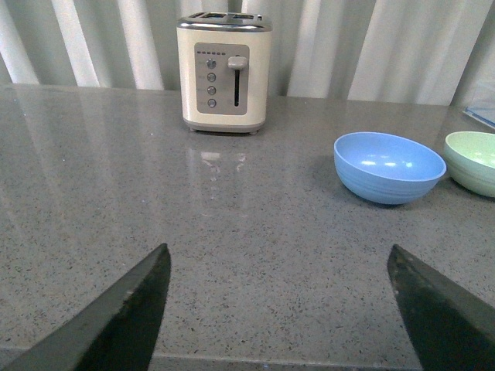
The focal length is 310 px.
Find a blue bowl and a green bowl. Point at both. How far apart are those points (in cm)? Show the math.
Blue bowl: pixel (389, 169), depth ≈ 43.4 cm
Green bowl: pixel (476, 179), depth ≈ 39.6 cm
Offset across the image ≈ 9.8 cm
Depth offset = 43.4 - 39.6 = 3.8 cm
Straight-line distance = sqrt(offset across the image^2 + depth offset^2) = sqrt(9.8^2 + 3.8^2) = 10.5 cm
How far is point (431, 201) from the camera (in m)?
0.403
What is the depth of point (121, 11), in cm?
70.1
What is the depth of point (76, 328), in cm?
6.6
